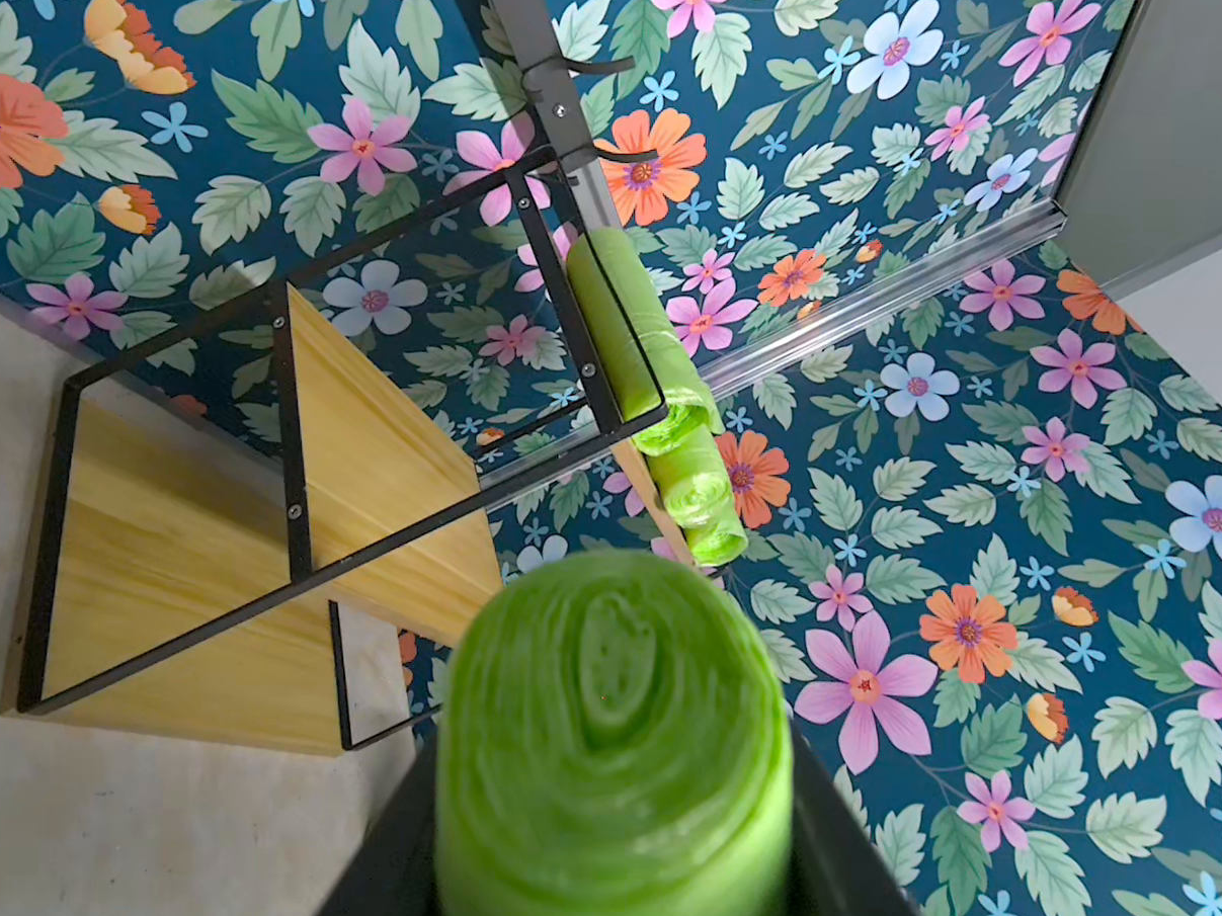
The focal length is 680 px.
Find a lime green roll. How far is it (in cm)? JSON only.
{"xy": [613, 780], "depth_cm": 6.6}
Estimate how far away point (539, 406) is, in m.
0.830
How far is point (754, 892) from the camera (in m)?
0.066
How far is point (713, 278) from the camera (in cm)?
75.6
